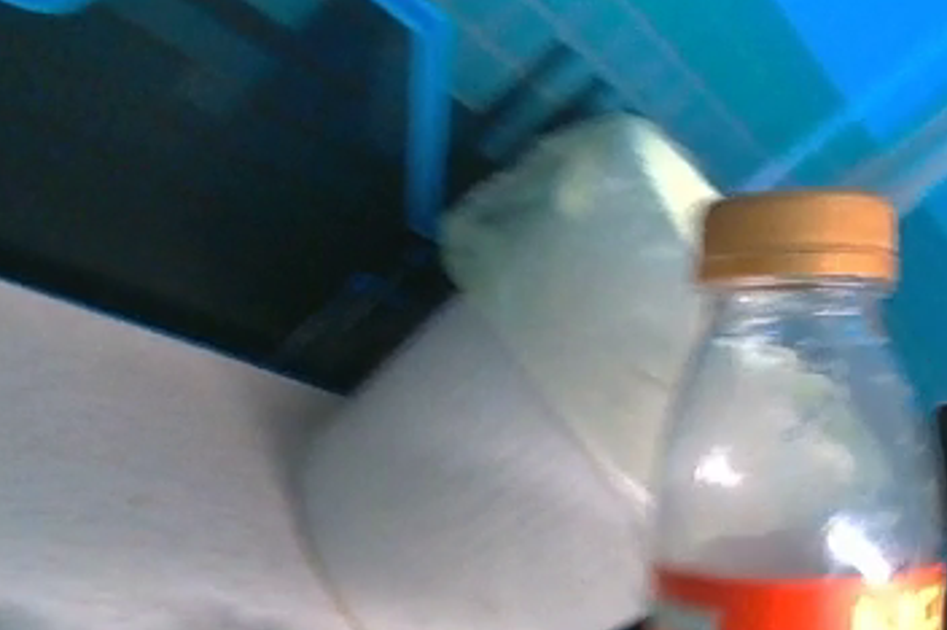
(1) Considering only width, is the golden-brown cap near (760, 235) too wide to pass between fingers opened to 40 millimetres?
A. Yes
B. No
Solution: B.
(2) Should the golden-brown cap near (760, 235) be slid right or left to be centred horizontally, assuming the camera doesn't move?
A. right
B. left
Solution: B.
